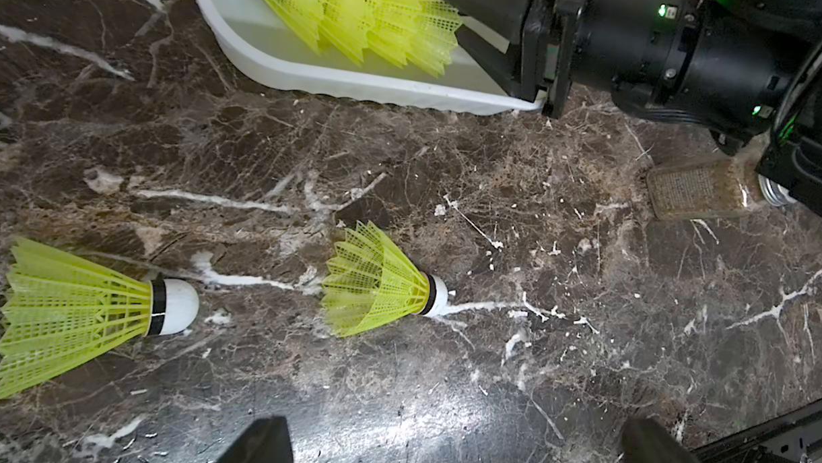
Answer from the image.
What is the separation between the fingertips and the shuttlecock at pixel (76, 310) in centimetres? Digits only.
19.3

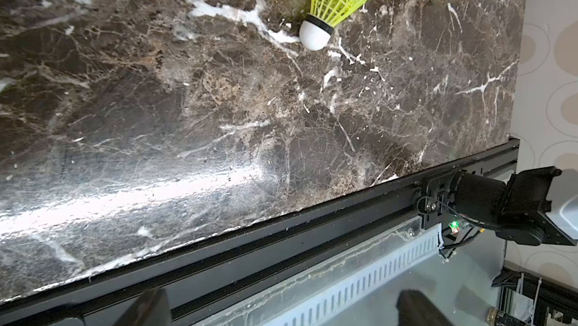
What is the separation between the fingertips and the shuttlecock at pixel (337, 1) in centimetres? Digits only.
21.7

